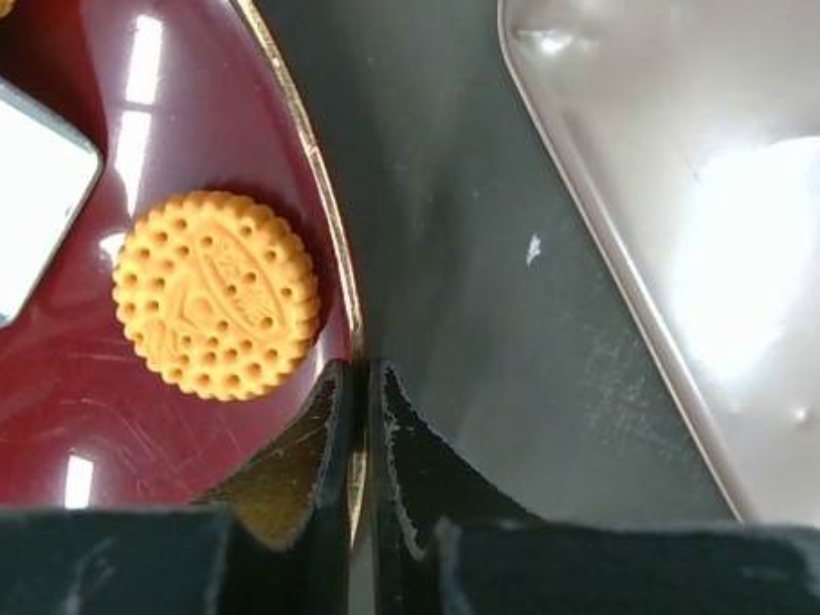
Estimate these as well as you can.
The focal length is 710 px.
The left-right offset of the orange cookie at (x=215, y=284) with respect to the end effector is 30 mm to the left.
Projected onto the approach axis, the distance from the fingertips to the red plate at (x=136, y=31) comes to 45 mm.
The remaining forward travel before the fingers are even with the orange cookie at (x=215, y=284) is 10 mm.
